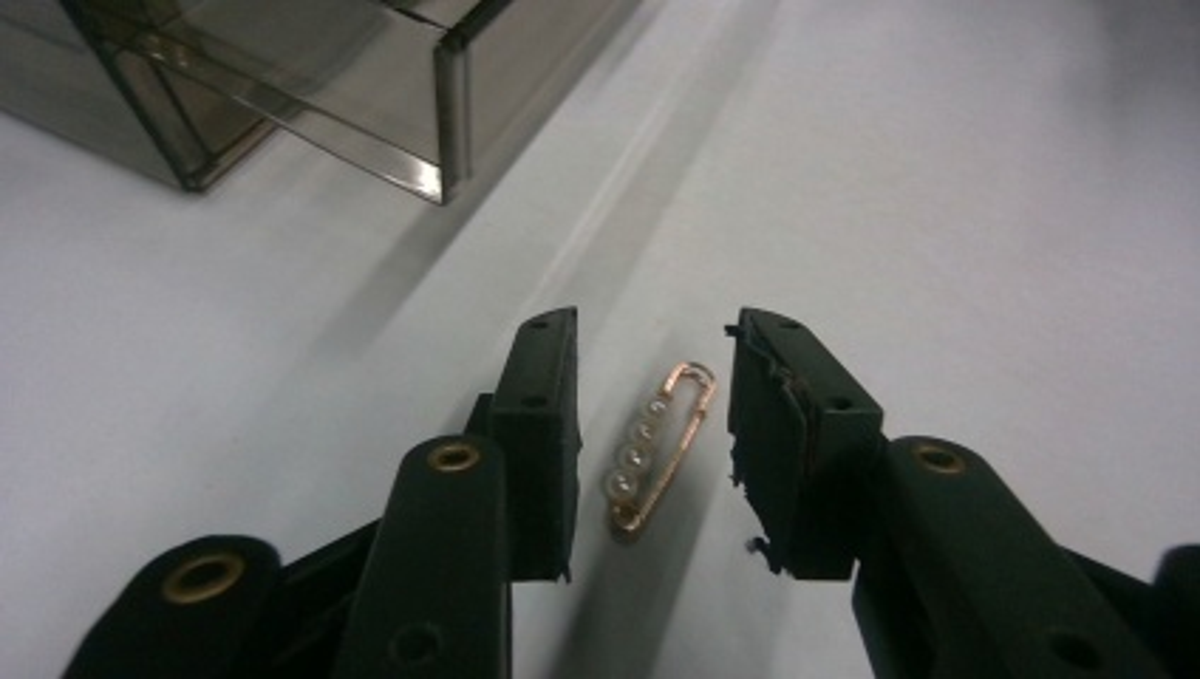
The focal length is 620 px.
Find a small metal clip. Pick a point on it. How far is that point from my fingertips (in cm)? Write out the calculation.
Where the fingertips would meet: pixel (652, 380), depth ≈ 11.4 cm
Small metal clip: pixel (632, 513), depth ≈ 11.4 cm
Forward = object depth − fingertip depth = 11.4 − 11.4 = 0.0 cm
Right of the fingertips ≈ -0.4 cm
Down from the fingertips ≈ 2.5 cm
Distance = √(forward² + right² + down²) = √(0.0² + (-0.4)² + 2.5²) = 2.5 cm
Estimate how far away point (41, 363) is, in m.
0.117
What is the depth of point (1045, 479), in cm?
12.6
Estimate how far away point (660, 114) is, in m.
0.171
